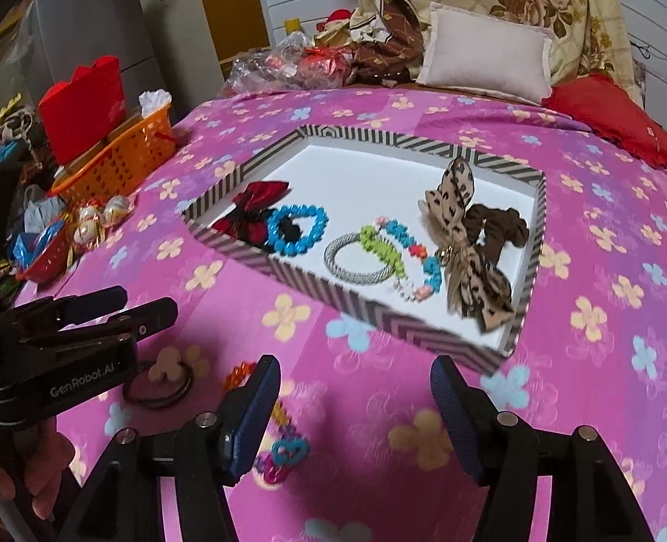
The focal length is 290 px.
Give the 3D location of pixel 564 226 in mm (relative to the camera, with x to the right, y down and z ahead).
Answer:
(238, -51, 234)

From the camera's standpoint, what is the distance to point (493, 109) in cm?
39.2

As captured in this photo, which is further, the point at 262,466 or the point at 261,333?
the point at 261,333

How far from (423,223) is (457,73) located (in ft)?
2.316

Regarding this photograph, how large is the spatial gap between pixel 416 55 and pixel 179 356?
948 millimetres

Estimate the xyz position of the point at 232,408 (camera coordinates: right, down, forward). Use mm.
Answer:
(-32, 42, 80)

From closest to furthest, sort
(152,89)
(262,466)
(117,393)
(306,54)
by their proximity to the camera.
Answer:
1. (262,466)
2. (117,393)
3. (306,54)
4. (152,89)

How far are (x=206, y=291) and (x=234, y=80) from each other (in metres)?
0.820

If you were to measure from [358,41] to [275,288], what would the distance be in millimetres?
900

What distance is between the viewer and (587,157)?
12.81 inches

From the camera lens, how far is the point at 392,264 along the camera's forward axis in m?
0.223

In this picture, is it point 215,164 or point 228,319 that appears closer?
point 228,319

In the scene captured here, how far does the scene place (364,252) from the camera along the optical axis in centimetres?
24.9

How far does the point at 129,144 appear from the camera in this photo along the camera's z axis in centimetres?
44.6

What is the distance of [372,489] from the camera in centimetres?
13.1

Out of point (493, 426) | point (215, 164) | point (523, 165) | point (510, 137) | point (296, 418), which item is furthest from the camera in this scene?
point (215, 164)

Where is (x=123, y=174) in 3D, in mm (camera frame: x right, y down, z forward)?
(-426, -201, 461)

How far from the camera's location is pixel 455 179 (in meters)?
0.215

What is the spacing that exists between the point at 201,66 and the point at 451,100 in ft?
4.622

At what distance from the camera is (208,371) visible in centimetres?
20.1

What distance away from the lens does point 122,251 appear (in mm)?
342

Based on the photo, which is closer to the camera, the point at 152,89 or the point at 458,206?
the point at 458,206

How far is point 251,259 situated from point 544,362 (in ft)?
0.789
